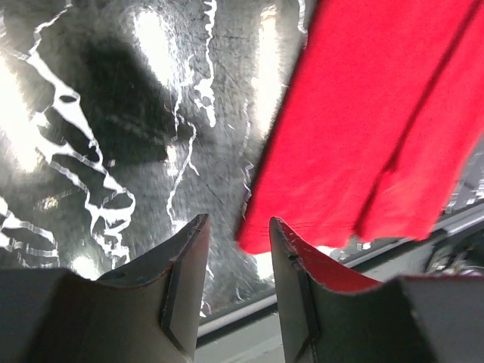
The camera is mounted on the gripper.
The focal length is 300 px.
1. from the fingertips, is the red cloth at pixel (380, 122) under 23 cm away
Yes.
